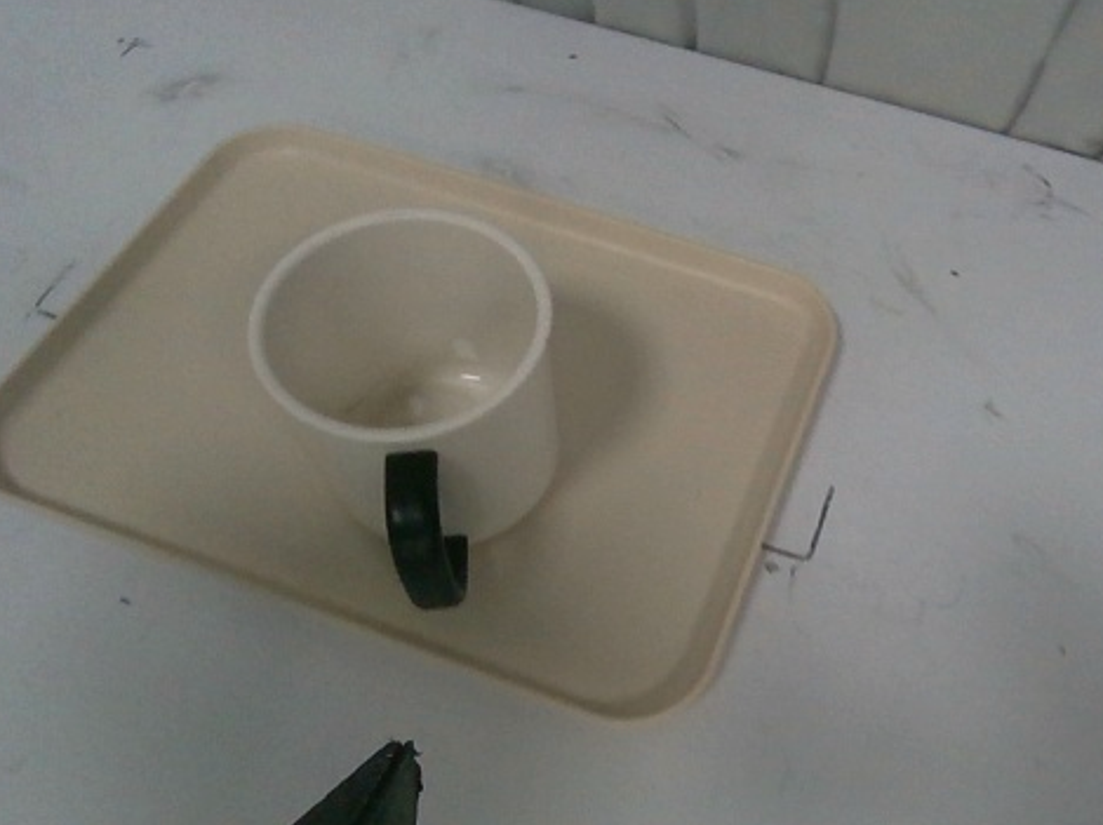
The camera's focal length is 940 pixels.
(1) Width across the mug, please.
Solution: 3.6 in.
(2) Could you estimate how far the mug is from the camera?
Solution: 14.2 in.
